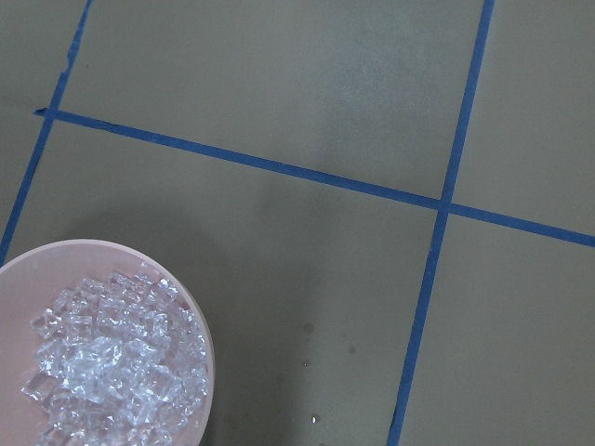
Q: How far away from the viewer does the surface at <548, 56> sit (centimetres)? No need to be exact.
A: Estimated at 42 centimetres.
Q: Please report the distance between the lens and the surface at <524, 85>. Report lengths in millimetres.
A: About 419 millimetres from the camera.
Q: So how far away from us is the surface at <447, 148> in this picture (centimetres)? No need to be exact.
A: I'd say 41 centimetres.
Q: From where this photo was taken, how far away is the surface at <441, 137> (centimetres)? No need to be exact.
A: About 41 centimetres from the camera.
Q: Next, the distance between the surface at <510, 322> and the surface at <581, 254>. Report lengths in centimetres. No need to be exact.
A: Estimated: 9 centimetres.
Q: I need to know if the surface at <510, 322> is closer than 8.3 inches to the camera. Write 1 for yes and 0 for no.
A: 0
